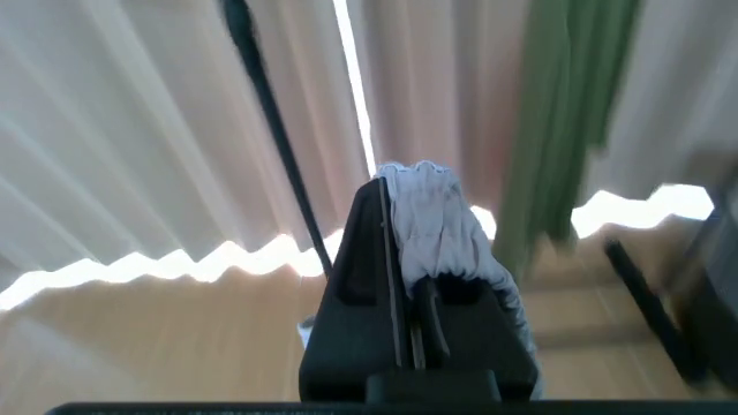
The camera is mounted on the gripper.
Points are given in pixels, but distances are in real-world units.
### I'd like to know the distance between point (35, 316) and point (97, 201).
59.5 cm

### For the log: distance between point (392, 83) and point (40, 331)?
135.6 cm

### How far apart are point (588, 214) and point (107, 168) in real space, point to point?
133.3 cm

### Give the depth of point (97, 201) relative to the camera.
100.1 cm

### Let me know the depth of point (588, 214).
112.1 cm

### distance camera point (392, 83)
81.9 cm

